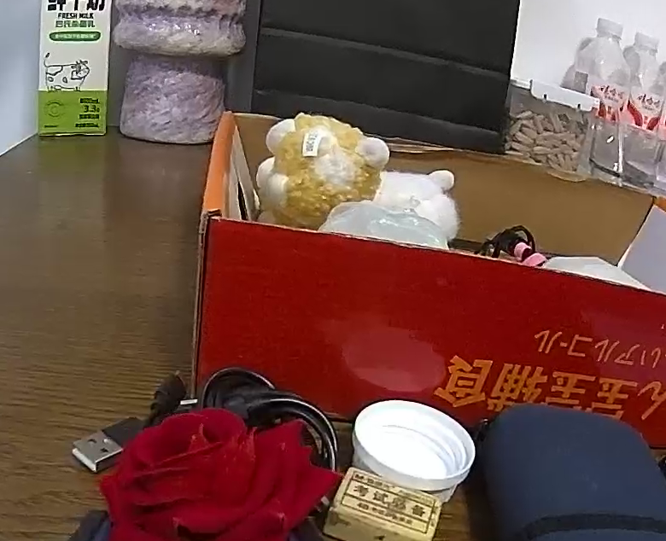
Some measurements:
closer: the surface at (204, 452) or the milk carton at (76, 30)	surface at (204, 452)
direct distance the milk carton at (76, 30)–the red box at (460, 346) (cm)	54.8
distance the red rose at (214, 495) to the surface at (207, 13) (cm)	55.1
